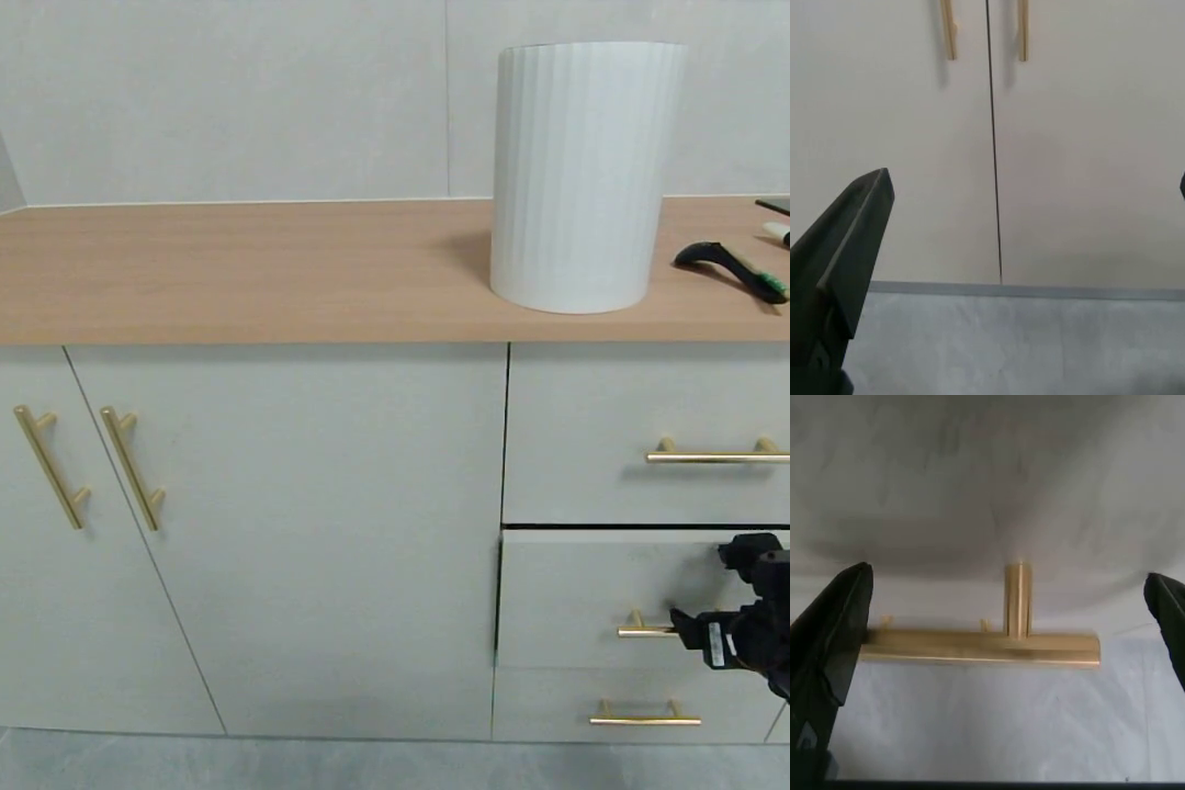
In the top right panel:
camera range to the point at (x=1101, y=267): 0.678 meters
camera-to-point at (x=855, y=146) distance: 0.533 meters
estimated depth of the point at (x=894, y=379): 0.700 meters
